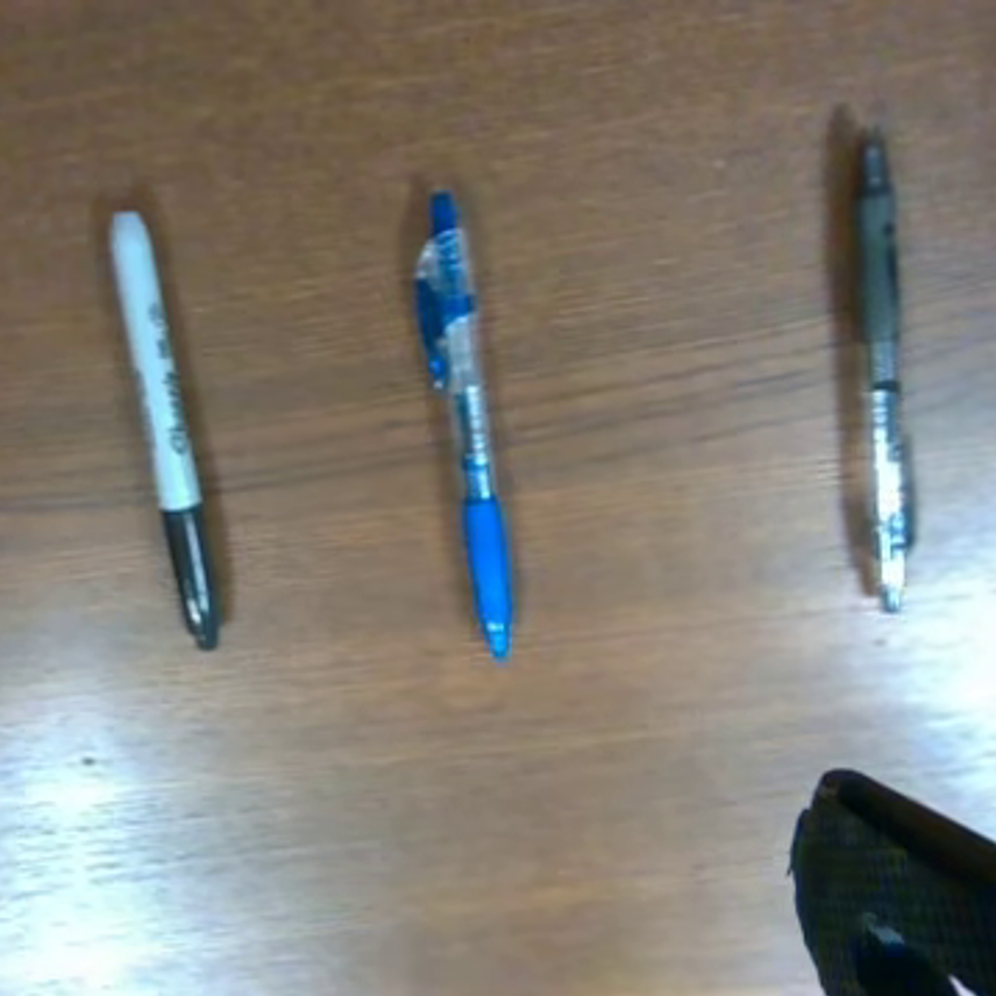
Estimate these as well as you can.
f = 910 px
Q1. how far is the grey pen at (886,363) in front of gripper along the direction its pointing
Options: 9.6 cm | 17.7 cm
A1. 17.7 cm

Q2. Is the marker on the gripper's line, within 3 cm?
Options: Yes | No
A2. No

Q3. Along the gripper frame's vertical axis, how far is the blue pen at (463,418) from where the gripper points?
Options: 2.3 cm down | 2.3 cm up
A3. 2.3 cm down

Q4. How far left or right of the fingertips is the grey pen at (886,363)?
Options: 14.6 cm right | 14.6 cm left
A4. 14.6 cm right

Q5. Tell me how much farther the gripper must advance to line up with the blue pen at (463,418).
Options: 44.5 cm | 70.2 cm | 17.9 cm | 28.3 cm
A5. 17.9 cm

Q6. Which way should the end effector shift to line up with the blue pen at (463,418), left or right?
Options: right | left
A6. right

